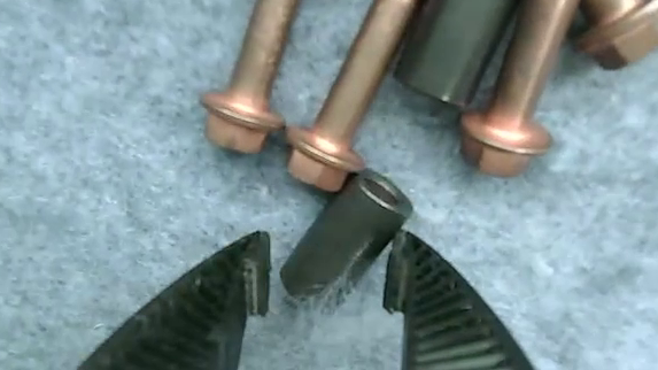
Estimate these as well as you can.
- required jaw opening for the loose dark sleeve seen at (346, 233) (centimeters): 1.6
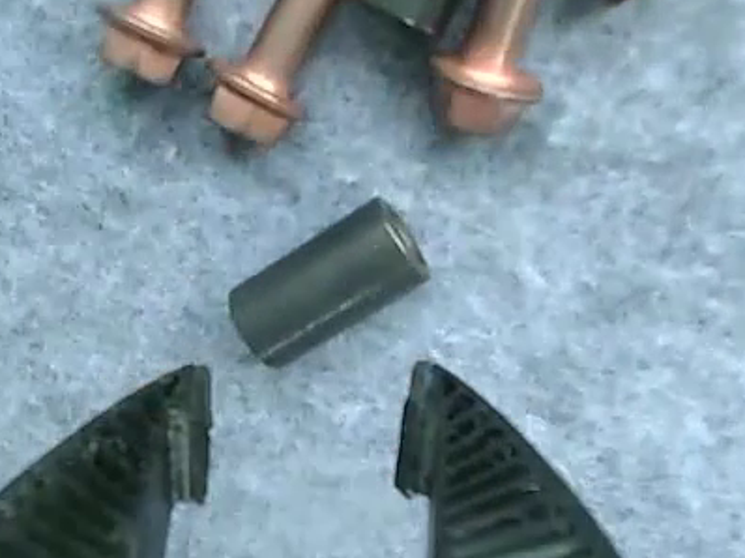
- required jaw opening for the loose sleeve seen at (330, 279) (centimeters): 1.7
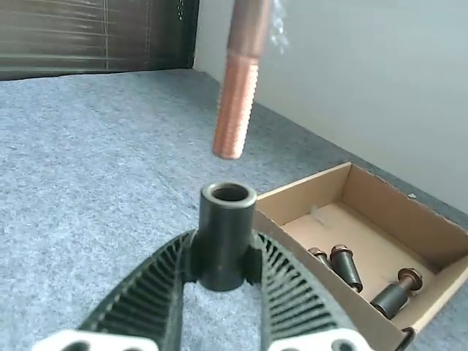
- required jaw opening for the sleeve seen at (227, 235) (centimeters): 1.7
